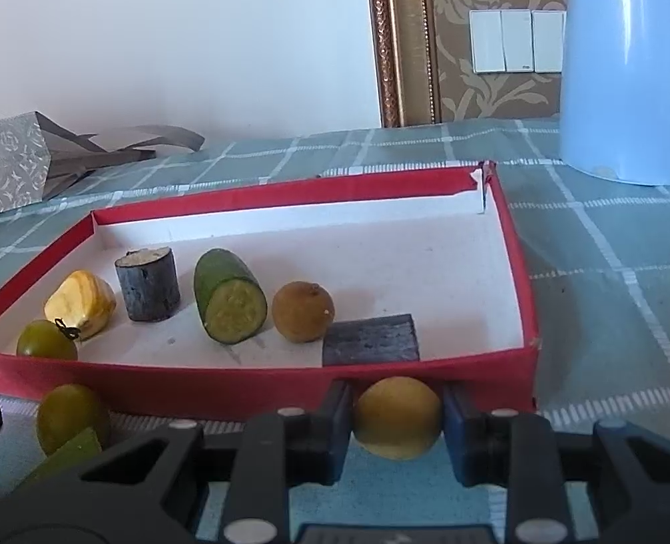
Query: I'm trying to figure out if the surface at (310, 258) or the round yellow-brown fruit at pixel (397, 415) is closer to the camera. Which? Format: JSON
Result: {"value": "round yellow-brown fruit at pixel (397, 415)"}
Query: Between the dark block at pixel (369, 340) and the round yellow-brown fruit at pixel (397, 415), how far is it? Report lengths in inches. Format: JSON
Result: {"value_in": 2.2}
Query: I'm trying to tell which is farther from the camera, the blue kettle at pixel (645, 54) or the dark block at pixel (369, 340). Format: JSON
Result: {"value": "blue kettle"}
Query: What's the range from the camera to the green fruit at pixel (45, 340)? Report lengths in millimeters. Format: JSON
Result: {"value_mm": 224}
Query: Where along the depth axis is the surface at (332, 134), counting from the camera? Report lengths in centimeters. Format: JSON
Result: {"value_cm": 62.7}
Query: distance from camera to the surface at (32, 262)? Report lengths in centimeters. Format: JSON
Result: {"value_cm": 31.6}
